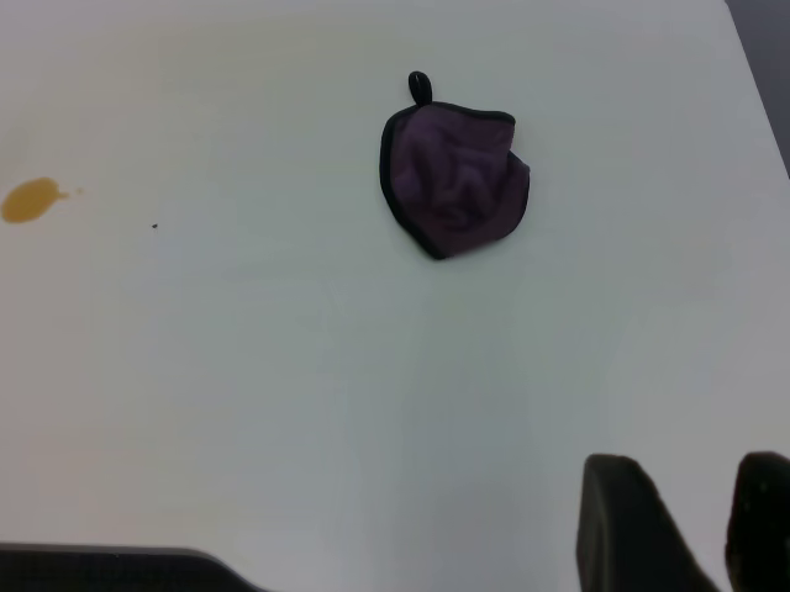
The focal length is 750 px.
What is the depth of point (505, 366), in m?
0.53
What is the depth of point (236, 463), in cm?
48.9
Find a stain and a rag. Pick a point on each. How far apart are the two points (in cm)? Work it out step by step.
Stain: at (31, 199), depth ≈ 59.4 cm
Rag: at (456, 179), depth ≈ 59.6 cm
Gap across the image ≈ 33.4 cm
Depth gap = 59.6 - 59.4 = 0.2 cm
Straight-line distance = √(gap across the image² + depth gap²) = √(33.4² + 0.2²) = 33.4 cm
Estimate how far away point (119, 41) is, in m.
0.69
